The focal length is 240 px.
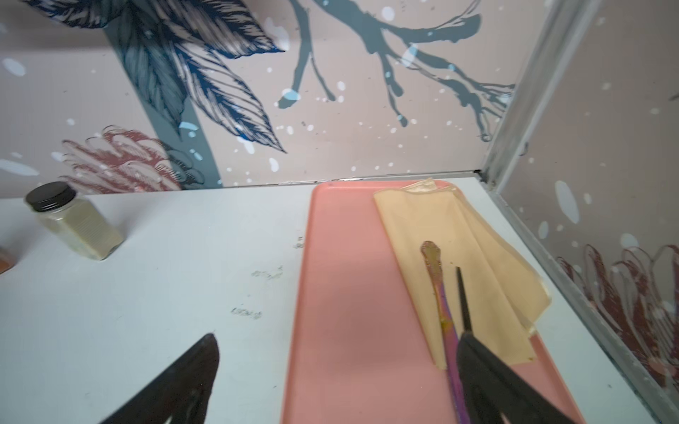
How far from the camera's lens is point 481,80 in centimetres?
41.2

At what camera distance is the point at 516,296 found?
0.280 m

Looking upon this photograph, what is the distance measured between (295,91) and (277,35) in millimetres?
77

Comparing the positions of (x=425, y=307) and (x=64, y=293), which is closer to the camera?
(x=425, y=307)

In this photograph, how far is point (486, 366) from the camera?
0.077 m

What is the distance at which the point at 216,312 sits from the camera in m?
0.299

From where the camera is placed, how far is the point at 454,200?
405 mm

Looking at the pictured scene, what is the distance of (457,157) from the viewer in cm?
50.5

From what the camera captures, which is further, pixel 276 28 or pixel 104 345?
pixel 276 28

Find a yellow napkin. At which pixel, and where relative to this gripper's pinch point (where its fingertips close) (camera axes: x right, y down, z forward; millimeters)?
(440, 228), offset (160, -23, 277)

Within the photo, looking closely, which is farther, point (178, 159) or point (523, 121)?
point (178, 159)

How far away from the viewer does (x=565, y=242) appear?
37.6 centimetres

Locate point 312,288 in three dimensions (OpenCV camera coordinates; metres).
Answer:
(-0.033, 0.097, 0.313)

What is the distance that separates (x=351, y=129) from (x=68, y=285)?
48.2 centimetres

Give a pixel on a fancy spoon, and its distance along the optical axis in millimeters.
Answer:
(431,260), 332 millimeters

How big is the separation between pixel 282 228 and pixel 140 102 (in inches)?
12.30

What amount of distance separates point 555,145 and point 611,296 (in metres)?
0.216

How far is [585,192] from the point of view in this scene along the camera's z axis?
0.341 metres

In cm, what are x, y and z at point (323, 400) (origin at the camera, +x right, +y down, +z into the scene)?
(-1.4, 17.4, 23.2)

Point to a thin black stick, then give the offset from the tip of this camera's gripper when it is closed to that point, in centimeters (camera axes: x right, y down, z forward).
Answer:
[462,297], offset (15.3, 5.1, 19.8)
